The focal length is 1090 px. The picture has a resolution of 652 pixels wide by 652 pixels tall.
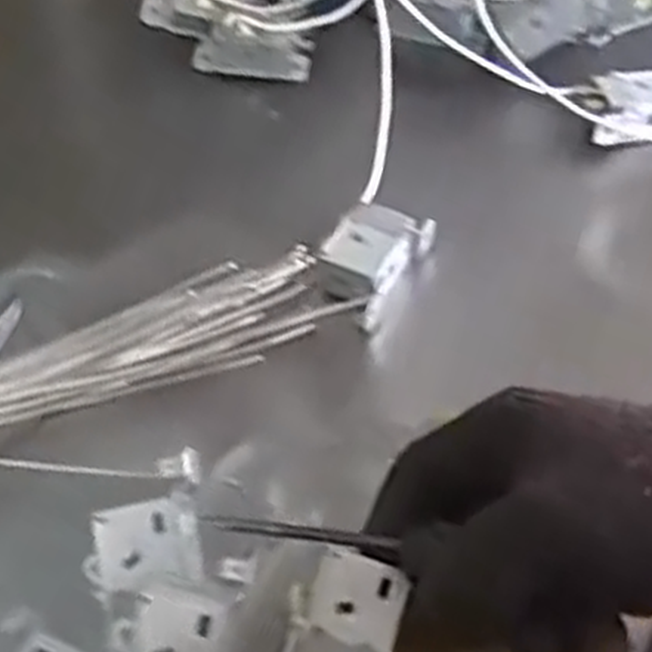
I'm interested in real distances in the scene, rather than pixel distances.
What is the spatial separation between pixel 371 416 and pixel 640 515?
8.23 inches

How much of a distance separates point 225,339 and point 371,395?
0.255 ft

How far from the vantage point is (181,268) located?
56.1 centimetres

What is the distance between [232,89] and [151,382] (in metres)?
0.25

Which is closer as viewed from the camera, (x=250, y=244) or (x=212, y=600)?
(x=212, y=600)

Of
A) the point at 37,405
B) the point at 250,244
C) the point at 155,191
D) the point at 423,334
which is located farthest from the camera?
the point at 155,191

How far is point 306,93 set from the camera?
648 millimetres

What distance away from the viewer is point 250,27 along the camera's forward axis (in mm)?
612

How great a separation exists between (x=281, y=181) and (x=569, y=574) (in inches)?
14.56

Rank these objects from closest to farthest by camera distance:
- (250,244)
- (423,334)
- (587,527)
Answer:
1. (587,527)
2. (423,334)
3. (250,244)

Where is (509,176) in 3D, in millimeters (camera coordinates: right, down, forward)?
(103, -84, 608)

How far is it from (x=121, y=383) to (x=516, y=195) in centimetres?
24.8

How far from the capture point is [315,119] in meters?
0.65

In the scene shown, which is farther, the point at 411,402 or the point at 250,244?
the point at 250,244

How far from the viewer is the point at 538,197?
0.60 meters

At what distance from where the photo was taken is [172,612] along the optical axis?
355 mm

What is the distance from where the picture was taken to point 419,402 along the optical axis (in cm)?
52.4

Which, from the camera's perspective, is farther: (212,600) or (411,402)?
(411,402)

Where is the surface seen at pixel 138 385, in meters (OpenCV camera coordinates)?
(-0.084, 0.026, 0.493)

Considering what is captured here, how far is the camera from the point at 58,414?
48.4 cm

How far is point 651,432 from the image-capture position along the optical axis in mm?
335

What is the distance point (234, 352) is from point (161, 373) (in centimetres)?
3.4

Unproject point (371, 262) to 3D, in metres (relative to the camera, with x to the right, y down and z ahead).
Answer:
(0.021, -0.030, 0.505)
